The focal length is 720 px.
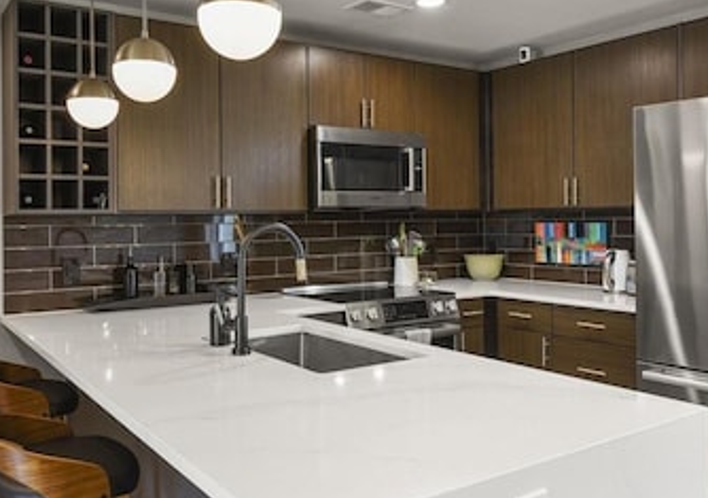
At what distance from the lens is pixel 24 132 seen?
3043 mm

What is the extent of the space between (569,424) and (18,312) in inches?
101

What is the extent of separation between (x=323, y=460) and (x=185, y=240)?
2.55 meters

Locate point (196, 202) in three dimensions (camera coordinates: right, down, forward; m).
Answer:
(-0.75, -0.22, 3.36)

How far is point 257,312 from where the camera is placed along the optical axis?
123 inches

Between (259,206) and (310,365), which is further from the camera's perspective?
(259,206)

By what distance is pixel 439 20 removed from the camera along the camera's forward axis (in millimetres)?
3726

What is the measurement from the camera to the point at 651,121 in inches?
120

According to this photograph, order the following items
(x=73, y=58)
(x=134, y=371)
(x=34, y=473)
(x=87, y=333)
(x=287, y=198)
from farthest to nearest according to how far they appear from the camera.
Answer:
(x=287, y=198) > (x=73, y=58) > (x=87, y=333) > (x=134, y=371) > (x=34, y=473)

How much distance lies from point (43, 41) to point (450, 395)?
92.0 inches

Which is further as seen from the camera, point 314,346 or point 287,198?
point 287,198

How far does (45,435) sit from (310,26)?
2.59 m

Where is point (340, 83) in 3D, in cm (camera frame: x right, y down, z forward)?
(-8, -89, 385)

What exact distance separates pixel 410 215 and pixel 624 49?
1.54 metres

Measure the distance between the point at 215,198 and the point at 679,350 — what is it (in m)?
2.13

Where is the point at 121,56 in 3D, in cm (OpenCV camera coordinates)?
(-65, -54, 197)

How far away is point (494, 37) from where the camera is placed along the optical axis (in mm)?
4110

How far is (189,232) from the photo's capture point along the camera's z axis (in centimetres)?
366

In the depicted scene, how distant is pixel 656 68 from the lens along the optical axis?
3597 mm

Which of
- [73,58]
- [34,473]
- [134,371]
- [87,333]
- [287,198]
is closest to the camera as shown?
[34,473]

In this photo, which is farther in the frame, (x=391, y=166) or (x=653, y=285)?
(x=391, y=166)

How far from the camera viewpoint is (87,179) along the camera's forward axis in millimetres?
3062

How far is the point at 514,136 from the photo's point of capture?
172 inches
